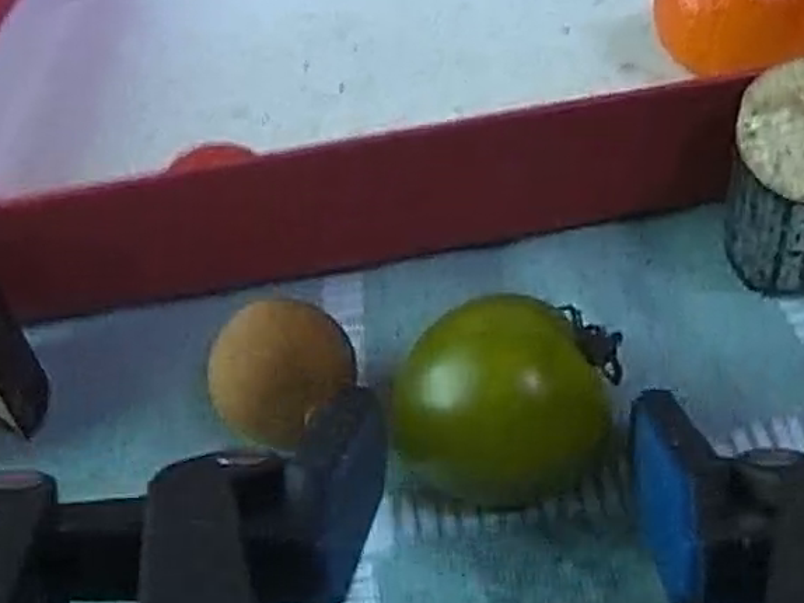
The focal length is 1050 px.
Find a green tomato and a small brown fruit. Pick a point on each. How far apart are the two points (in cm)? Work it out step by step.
Green tomato: at (499, 393), depth ≈ 14.9 cm
Small brown fruit: at (280, 361), depth ≈ 17.2 cm
Gap in the image plane ≈ 3.7 cm
Depth gap = 17.2 − 14.9 = 2.3 cm
Distance = √(gap in the image plane² + depth gap²) = √(3.7² + 2.3²) = 4.4 cm
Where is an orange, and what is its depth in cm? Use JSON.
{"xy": [733, 0], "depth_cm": 24.2}
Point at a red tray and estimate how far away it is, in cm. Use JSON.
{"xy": [420, 18], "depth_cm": 30.4}
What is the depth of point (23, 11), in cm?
31.5
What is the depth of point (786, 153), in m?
0.186
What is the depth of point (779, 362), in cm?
18.3
